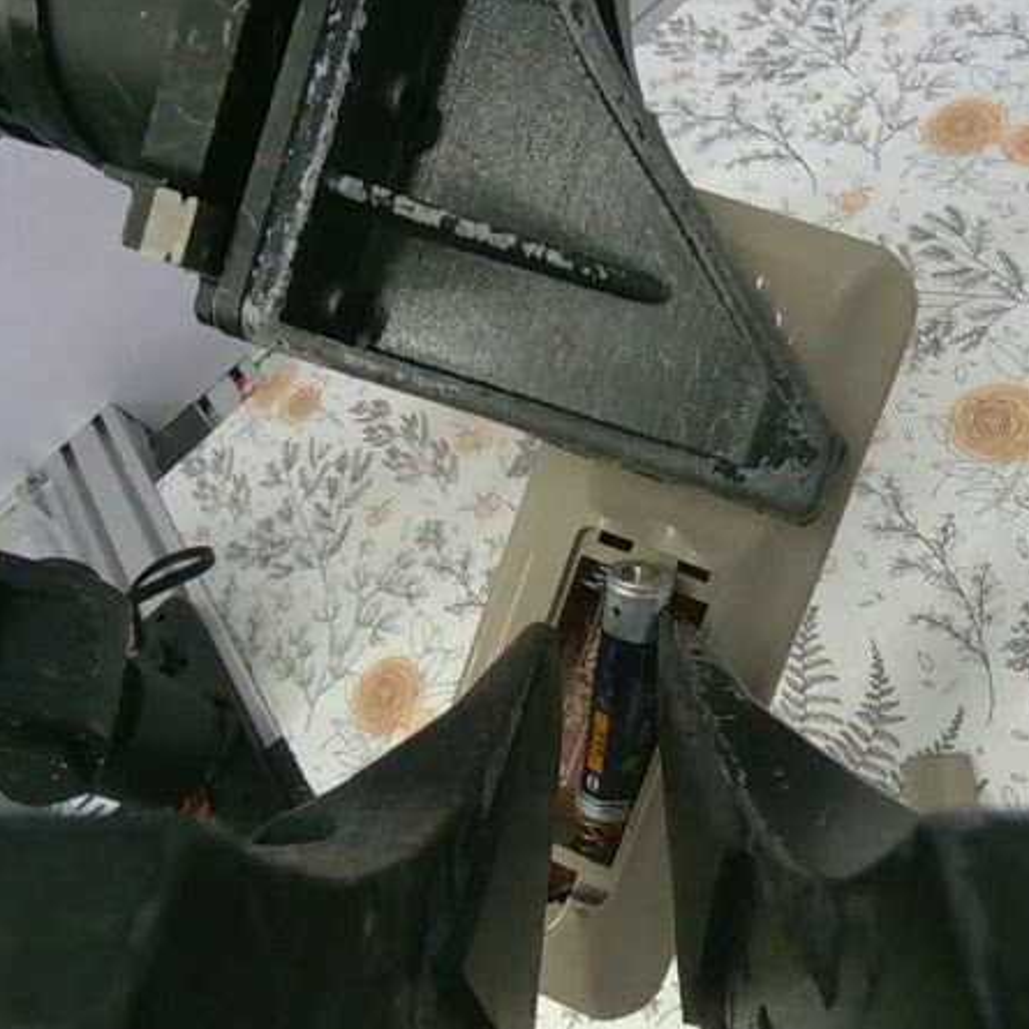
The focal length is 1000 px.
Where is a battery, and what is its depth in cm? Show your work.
Location: (620, 743)
Opposite edges: (605, 851), (642, 560)
Size in the image = sqrt((642 - 605)**2 + (851 - 560)**2) = 293 px
Actual size ~ 4.6 cm
Distance = focal length * actual size / size in the image = 1000 * 4.6 / 293 = 15.7 cm
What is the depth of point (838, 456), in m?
0.14
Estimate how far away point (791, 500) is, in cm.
13.8
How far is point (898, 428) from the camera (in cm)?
43.8
